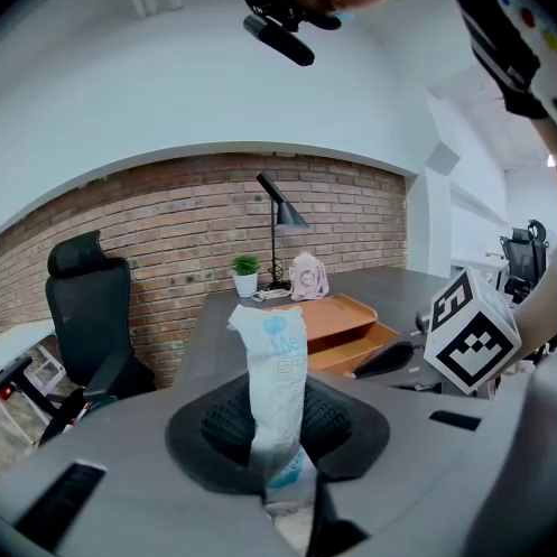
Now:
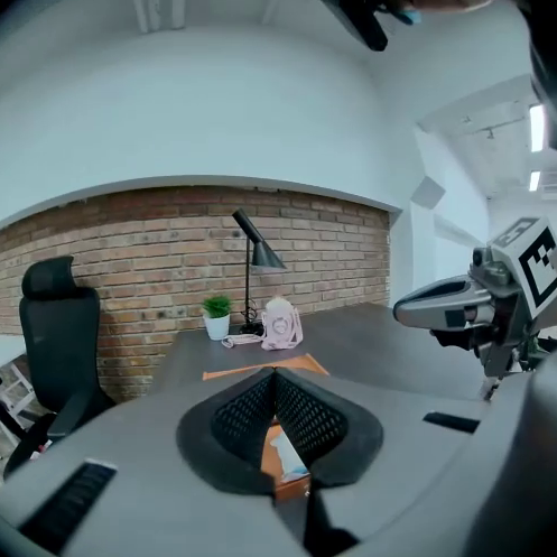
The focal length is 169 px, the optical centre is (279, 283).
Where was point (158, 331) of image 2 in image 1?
[187, 295]
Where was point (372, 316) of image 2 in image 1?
[393, 276]
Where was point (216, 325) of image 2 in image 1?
[245, 283]
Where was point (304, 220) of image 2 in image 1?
[322, 183]
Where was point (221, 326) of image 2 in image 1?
[250, 284]
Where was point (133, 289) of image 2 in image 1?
[161, 257]
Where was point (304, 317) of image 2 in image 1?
[327, 274]
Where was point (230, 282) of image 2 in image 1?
[255, 245]
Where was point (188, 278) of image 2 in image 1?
[215, 242]
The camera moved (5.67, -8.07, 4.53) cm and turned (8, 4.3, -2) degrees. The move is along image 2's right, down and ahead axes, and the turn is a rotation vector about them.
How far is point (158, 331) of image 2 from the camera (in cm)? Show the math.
In image 1: (187, 295)
Lens distortion: too large to triangulate
Estimated depth ≈ 71.1 cm
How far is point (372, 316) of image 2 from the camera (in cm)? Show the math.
In image 1: (393, 276)
Lens distortion: too large to triangulate
Estimated depth ≈ 85.4 cm
